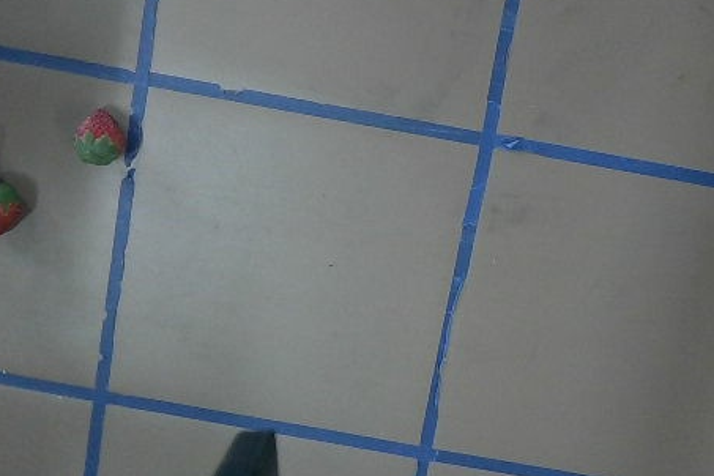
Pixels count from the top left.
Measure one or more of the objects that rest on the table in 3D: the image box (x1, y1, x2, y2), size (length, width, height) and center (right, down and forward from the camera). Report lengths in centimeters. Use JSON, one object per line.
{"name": "red strawberry", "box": [74, 109, 126, 165], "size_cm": [3.2, 3.0, 3.0], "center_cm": [-17.1, -6.9, 51.8]}

